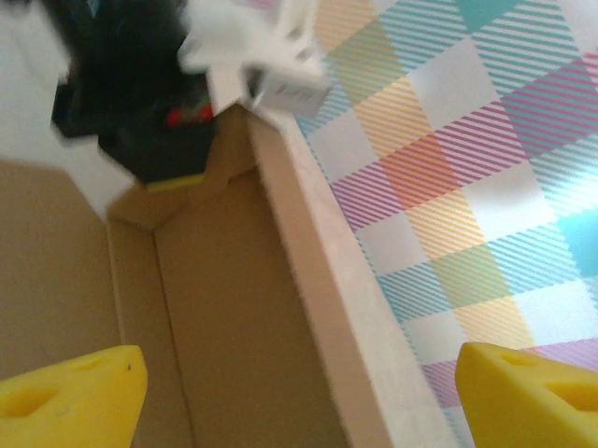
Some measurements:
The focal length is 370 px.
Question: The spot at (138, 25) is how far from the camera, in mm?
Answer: roughly 145 mm

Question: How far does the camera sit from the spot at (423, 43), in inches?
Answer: roughly 19.0 in

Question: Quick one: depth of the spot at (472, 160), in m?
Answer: roughly 0.498 m

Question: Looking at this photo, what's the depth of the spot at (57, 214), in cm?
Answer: roughly 23.9 cm

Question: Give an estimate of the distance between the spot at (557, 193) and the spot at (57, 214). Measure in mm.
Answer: roughly 544 mm

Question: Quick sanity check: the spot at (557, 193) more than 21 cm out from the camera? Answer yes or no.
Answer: yes

